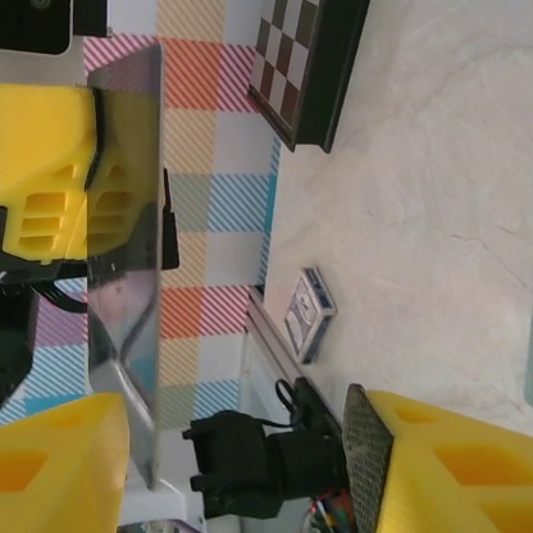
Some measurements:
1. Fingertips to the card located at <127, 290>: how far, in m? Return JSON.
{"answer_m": 0.036}
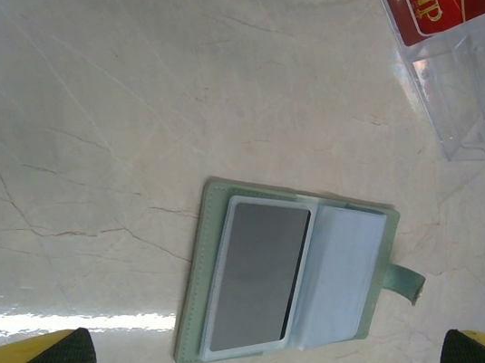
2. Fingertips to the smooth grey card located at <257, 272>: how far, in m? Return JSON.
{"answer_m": 0.111}
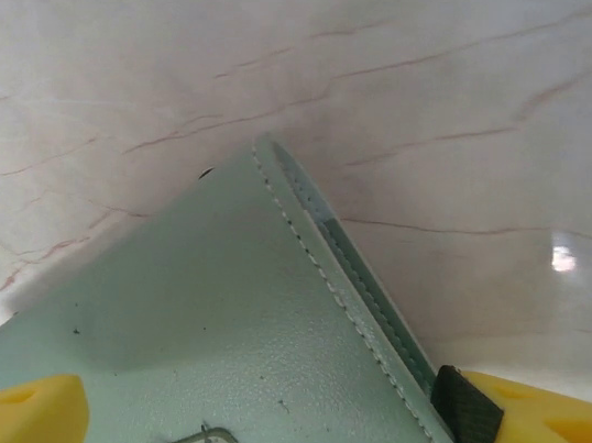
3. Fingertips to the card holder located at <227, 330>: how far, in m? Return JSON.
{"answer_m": 0.017}
